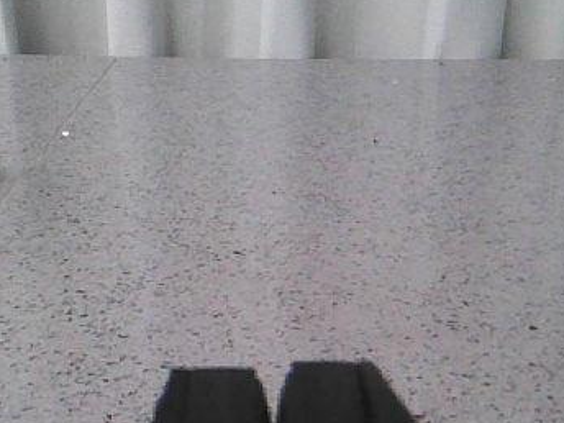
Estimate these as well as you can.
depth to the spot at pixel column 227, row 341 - 300 millimetres
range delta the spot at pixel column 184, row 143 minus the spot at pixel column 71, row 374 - 215 millimetres
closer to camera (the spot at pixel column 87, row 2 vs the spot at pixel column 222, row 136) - the spot at pixel column 222, row 136
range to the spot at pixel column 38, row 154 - 468 millimetres
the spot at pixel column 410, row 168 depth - 461 millimetres
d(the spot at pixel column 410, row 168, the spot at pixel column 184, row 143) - 138 millimetres
